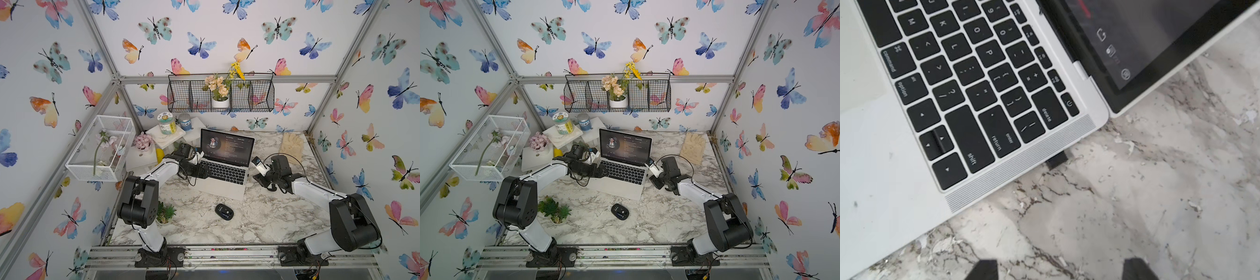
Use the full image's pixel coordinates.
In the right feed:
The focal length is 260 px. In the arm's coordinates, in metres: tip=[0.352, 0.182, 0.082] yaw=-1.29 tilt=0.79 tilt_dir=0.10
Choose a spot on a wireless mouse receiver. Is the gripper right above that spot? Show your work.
Wireless mouse receiver: at (1058, 159)
Where the gripper would land: (1034, 252)
Offset right in the picture ~ 0.013 m
Offset up in the picture ~ 0.053 m
Picture right, in the arm's axes = (cos(yaw), sin(yaw)) = (cos(-1.29), sin(-1.29)) = (0.277, -0.961)
Picture up, in the arm's axes = (-sin(yaw), cos(yaw)) = (0.961, 0.277)
Move = offset right * picture right + offset up * picture up = 0.013 * (0.277, -0.961) + 0.053 * (0.961, 0.277) = (0.055, 0.002) m
Target = tip + move = (0.352, 0.182) + (0.055, 0.002) = (0.407, 0.184) m
Length of the move = sqrt(0.055**2 + 0.002**2) = 0.055 m
Lined up (within 0.02 m)? 0.055 >= 0.02, so no
